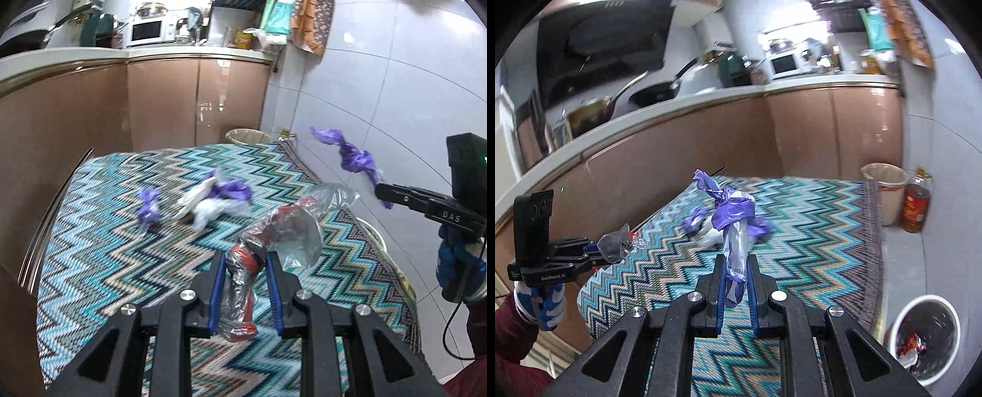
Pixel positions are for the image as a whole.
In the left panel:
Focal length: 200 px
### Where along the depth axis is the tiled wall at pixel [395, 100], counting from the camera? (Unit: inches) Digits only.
19.5

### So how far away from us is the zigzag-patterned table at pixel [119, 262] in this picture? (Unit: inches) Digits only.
8.9

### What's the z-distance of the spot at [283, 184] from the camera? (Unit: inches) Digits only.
16.9

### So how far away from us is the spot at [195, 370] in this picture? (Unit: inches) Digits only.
5.6

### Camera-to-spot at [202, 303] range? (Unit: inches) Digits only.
2.9

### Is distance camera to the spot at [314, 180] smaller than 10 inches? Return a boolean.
False

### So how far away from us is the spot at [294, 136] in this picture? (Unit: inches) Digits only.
46.4

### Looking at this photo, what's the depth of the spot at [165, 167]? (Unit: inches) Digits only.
16.3

